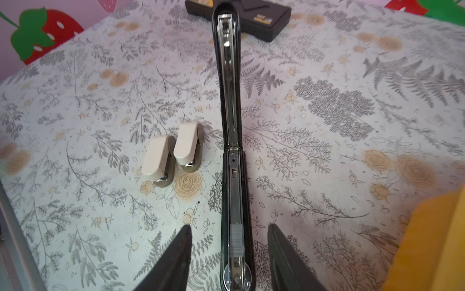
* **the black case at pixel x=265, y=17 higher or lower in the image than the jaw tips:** Higher
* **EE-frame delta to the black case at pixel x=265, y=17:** Right 7.9 centimeters; up 14.9 centimeters; forward 34.5 centimeters
